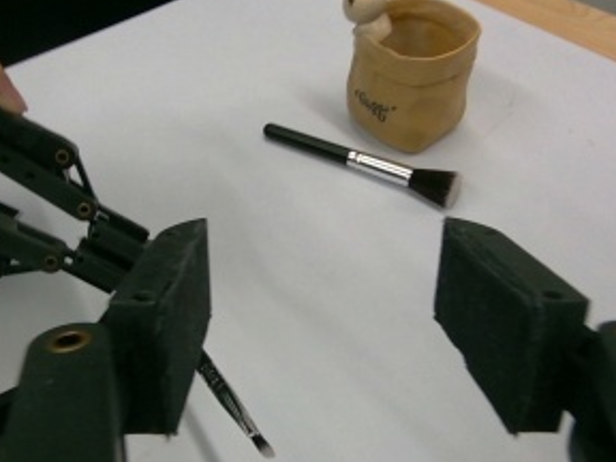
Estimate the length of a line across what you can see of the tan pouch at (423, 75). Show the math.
Actual span ≈ 7.4 cm
Endpoints: (353, 62), (466, 84)
Span in the image = √((466 - 353)² + (84 - 62)²) = 115 px
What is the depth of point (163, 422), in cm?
7.3
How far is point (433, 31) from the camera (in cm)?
31.7
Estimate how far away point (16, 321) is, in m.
0.282
